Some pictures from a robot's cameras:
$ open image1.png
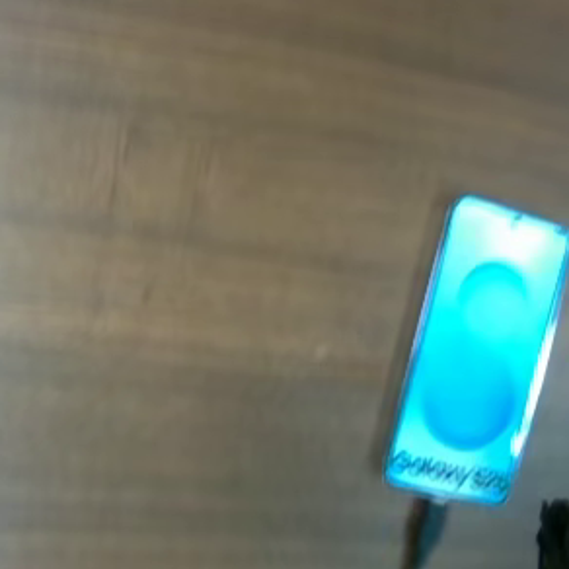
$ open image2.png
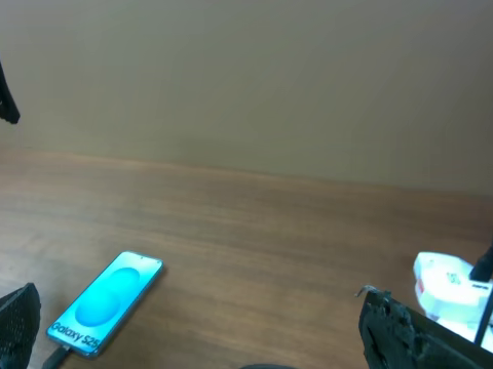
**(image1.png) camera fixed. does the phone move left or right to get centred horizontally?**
left

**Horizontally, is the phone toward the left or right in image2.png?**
left

